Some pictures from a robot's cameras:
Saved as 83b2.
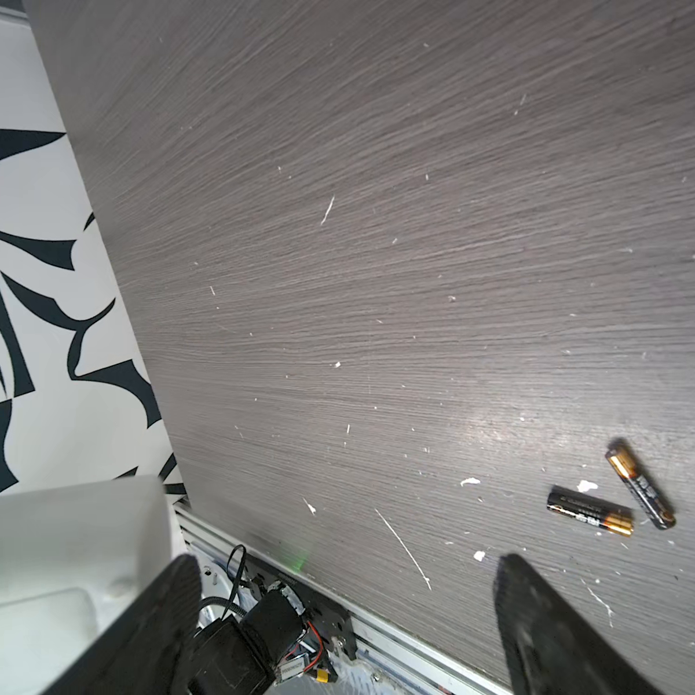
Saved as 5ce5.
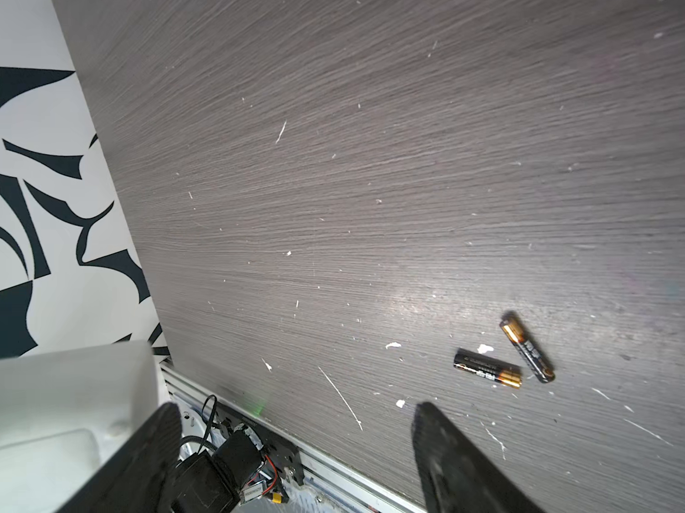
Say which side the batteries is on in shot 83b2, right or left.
right

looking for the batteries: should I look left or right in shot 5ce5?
right

